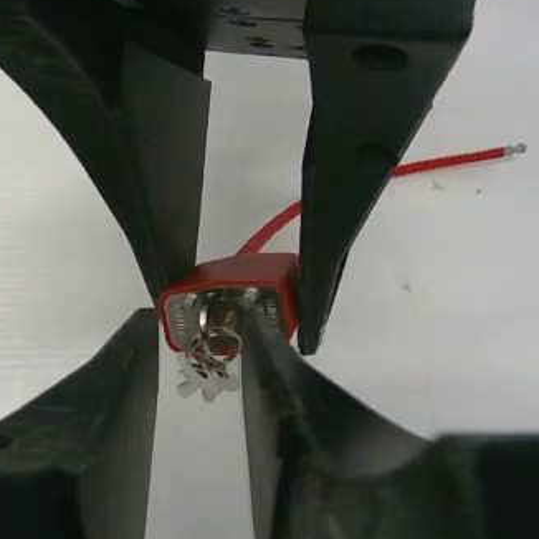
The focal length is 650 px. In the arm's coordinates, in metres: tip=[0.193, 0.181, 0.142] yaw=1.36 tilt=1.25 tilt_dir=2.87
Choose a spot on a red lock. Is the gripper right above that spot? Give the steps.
Red lock: at (205, 301)
Where the gripper would land: (188, 342)
Offset right in the image ≈ 0.004 m
Offset up in the image ≈ 0.010 m
Image right, in the arm's axes = (cos(yaw), sin(yaw)) = (cos(1.36), sin(1.36)) = (0.209, 0.978)
Image up, in the arm's axes = (-sin(yaw), cos(yaw)) = (-0.978, 0.209)
Move = offset right * image right + offset up * image up = 0.004 * (0.209, 0.978) + 0.010 * (-0.978, 0.209) = (-0.009, 0.006) m
Goal = tip + move = (0.193, 0.181) + (-0.009, 0.006) = (0.184, 0.187) m
Distance to move = sqrt((-0.009)^2 + 0.006^2) = 0.011 m
Lined up (within 0.02 m)? 0.011 < 0.02, so yes
